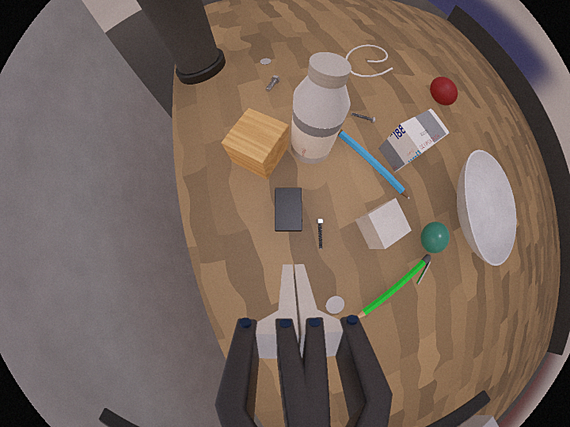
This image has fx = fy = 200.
Query: How much further along its pointing direction must the tool tip go to reach the level of the block at pixel 257,142?
1. 9.0 centimeters
2. 12.8 centimeters
3. 18.1 centimeters
4. 6.3 centimeters
Result: 1
Query: Is the target, the surface at 429,268, left or right of where the fingers are?
1. left
2. right
Result: 2
Query: hand lined up w/ the cube at pixel 383,225 to within 5 centimeters?
1. Yes
2. No
Result: 2
Query: How far must you still advance to be level with the pencil at pixel 395,287?
1. 10.4 centimeters
2. 6.2 centimeters
Result: 2
Query: Say whether the coin at pixel 335,304 is less than 20 centimeters from the pincer tips.
1. No
2. Yes
Result: 2
Query: Figure out whether the block at pixel 257,142 lies left or right of the hand.
1. right
2. left
Result: 2
Query: Is the bolt at pixel 320,231 positioned to the left or right of the gripper in this frame?
1. right
2. left
Result: 1
Query: the depth at the cube at pixel 383,225?
1. 8.6 centimeters
2. 5.9 centimeters
3. 17.9 centimeters
4. 12.4 centimeters
Result: 3
